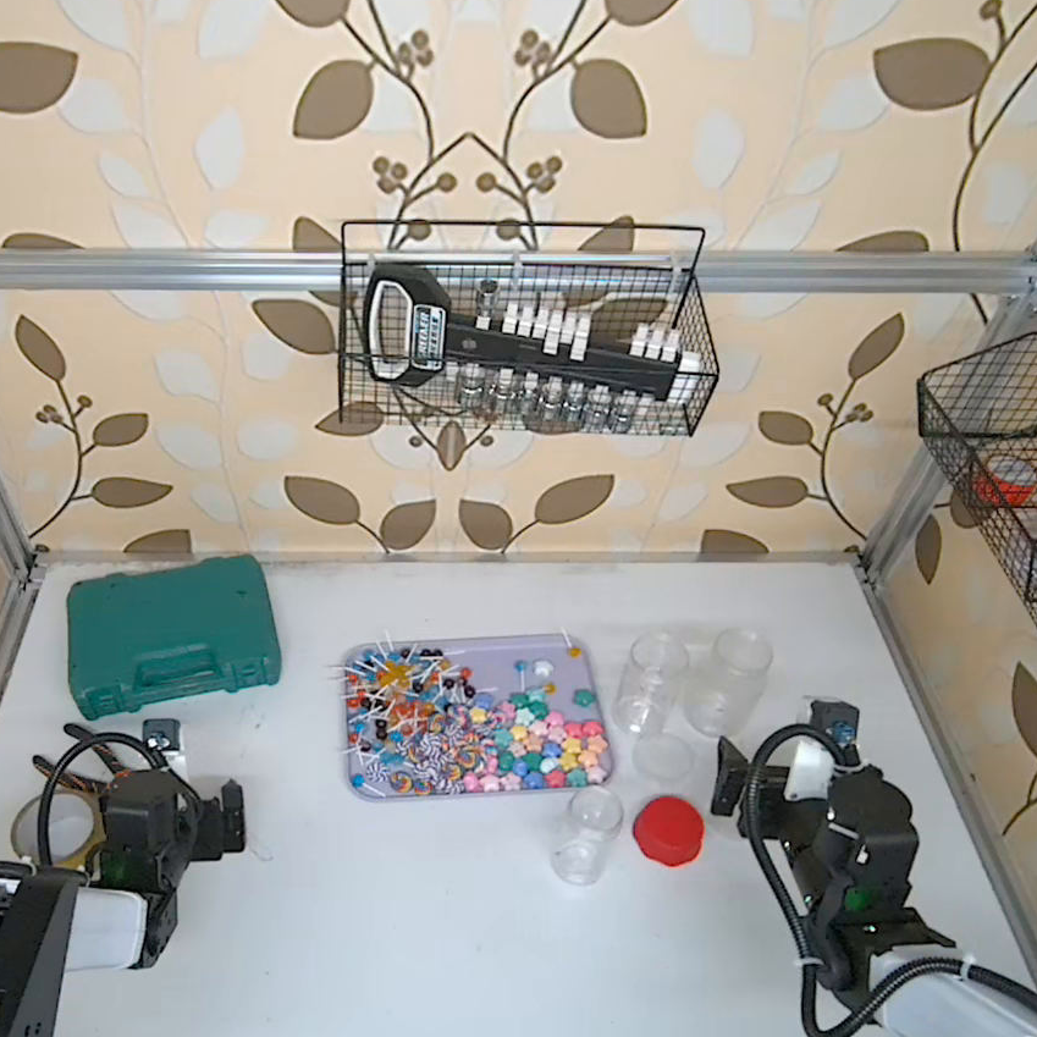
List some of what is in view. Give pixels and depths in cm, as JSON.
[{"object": "clear plastic jar lid", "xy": [658, 759], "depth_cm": 102.8}, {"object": "red item in basket", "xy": [1014, 494], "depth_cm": 83.0}, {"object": "black socket set rack", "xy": [411, 331], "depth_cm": 87.3}]
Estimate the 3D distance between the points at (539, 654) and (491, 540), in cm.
21.5
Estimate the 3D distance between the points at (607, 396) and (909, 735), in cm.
56.2
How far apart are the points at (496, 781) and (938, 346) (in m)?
0.70
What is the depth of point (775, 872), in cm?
67.8
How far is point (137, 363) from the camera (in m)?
1.04
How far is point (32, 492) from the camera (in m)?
1.19
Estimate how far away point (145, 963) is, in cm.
70.7
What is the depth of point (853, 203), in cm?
89.6
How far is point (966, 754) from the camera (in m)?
1.08
